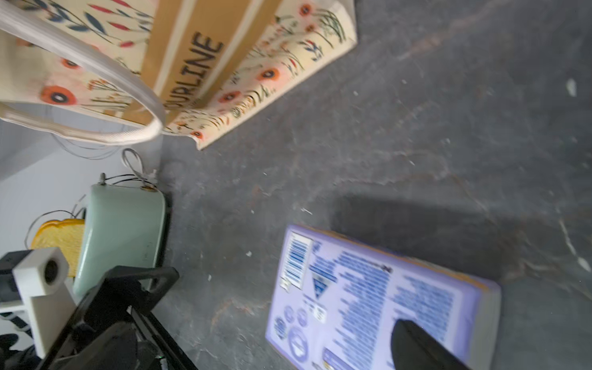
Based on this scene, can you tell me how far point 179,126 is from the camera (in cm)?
46.2

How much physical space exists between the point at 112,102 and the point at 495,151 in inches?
13.88

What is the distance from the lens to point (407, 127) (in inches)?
9.13

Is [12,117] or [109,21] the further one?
[12,117]

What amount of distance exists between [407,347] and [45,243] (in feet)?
2.127

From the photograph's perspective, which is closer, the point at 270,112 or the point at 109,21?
the point at 109,21

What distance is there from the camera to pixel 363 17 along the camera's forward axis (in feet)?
0.907

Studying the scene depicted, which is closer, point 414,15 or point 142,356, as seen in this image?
point 142,356

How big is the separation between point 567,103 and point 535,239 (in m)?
0.073

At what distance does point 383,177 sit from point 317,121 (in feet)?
0.333

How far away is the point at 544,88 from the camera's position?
0.581 ft

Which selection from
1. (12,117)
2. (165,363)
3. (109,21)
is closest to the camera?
(109,21)

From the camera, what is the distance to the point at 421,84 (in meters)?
0.228

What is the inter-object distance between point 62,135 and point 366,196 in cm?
36.4

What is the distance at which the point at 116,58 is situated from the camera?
0.765 ft

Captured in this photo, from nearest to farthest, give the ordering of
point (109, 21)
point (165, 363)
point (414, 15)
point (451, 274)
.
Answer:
point (451, 274), point (109, 21), point (414, 15), point (165, 363)

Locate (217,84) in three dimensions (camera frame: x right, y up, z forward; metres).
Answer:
(-0.097, 0.115, 0.315)

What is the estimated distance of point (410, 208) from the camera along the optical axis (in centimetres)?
22.2

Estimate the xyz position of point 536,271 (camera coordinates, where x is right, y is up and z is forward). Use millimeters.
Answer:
(133, -45, 169)

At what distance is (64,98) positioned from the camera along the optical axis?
9.77 inches

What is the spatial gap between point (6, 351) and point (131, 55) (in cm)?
31.7

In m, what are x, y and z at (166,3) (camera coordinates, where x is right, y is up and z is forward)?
(-0.109, 0.141, 0.210)

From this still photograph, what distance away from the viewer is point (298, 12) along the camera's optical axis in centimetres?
25.8
